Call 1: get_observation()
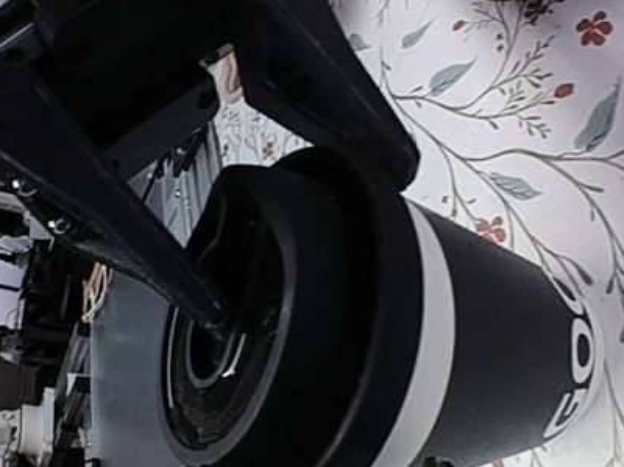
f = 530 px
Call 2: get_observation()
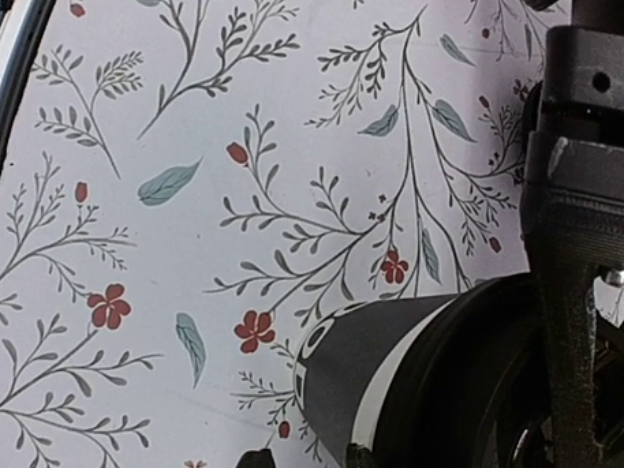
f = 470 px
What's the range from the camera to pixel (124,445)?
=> 17.4 centimetres
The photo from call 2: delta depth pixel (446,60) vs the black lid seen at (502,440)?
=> 15.8 centimetres
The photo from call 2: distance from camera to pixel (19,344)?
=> 16.3 centimetres
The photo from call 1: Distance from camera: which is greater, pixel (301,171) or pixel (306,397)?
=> pixel (301,171)
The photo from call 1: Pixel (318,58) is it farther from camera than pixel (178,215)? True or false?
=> false
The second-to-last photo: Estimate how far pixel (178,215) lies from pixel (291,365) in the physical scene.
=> 49.0 centimetres
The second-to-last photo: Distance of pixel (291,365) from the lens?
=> 8.8 centimetres
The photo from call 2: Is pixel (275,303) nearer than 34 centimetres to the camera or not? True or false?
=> true
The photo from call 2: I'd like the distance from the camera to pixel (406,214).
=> 22.8 centimetres
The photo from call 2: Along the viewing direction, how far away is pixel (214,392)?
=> 19.0 centimetres
